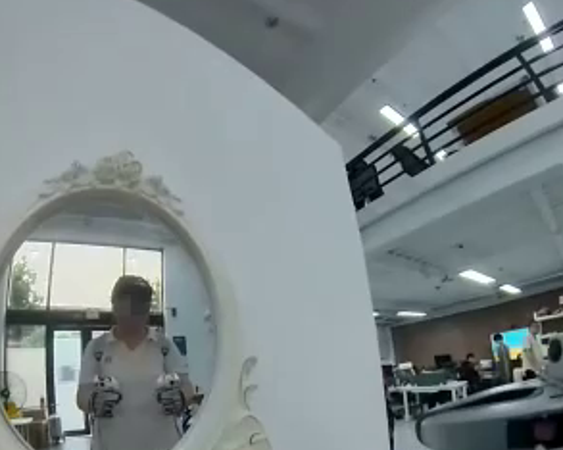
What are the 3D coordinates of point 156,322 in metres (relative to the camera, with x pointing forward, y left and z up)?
(0.531, 0.254, -0.184)

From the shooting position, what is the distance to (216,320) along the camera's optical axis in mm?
577

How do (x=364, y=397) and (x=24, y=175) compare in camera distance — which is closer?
(x=24, y=175)

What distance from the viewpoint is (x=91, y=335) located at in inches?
17.82

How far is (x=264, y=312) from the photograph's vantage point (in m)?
0.66

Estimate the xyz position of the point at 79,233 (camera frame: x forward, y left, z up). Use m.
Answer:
(0.519, 0.396, 0.005)

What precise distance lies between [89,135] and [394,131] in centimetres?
329.0

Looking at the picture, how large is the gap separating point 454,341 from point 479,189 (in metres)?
4.20

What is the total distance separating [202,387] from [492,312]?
6.26 meters

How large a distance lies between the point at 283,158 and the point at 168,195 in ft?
1.52

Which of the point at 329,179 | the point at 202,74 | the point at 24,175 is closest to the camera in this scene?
the point at 24,175

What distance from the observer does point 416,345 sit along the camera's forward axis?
210.89 inches

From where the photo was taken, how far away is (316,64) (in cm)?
394.8

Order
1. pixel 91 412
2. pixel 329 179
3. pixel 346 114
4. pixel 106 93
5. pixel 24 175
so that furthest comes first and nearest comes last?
pixel 346 114
pixel 329 179
pixel 106 93
pixel 24 175
pixel 91 412

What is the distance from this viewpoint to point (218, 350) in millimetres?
546

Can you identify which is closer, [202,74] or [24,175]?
[24,175]

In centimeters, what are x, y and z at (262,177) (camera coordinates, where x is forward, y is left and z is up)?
(87.6, 5.5, 13.8)

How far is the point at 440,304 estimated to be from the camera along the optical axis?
5.40 metres

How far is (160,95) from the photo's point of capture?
77.4 centimetres

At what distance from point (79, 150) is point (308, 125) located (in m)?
0.87

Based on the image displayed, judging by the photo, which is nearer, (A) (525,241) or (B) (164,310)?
(B) (164,310)

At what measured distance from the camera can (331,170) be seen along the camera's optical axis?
1182mm

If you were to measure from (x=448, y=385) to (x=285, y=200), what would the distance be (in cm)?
515.4
